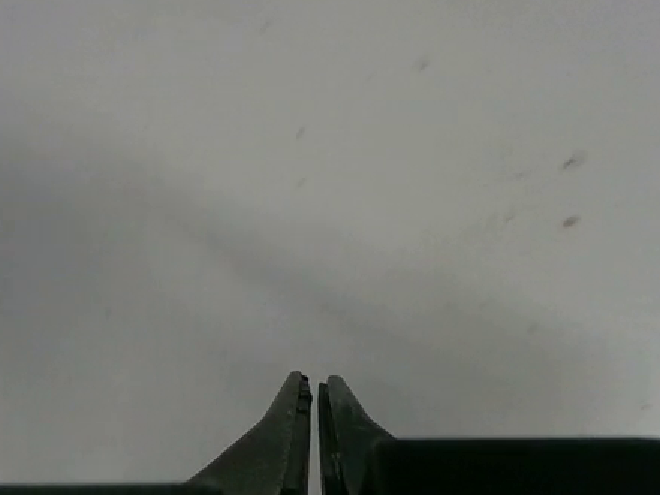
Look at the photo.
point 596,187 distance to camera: 25 cm
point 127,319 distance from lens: 32 cm
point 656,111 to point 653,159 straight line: 2 cm
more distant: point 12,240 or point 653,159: point 12,240
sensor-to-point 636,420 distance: 22 cm
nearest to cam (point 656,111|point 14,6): point 656,111
